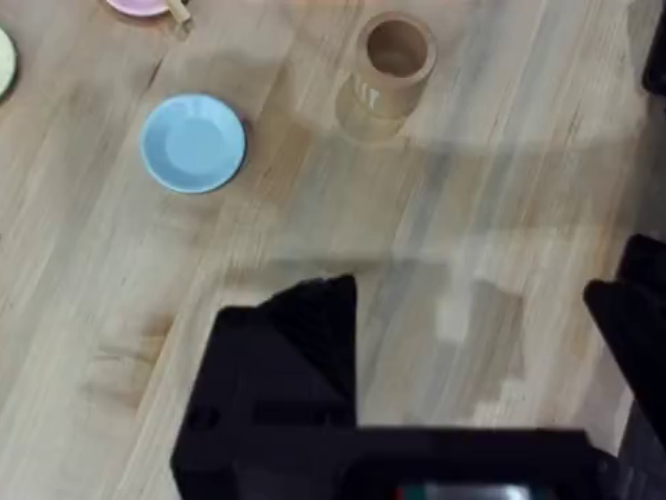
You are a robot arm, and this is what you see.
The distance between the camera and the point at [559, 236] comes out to 404 millimeters.
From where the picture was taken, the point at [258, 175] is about 406 millimeters away.
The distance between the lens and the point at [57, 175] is 404 millimeters.
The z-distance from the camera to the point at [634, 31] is 427 millimeters.
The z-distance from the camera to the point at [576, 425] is 386 millimeters.
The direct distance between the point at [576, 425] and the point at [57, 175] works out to 449 millimeters.
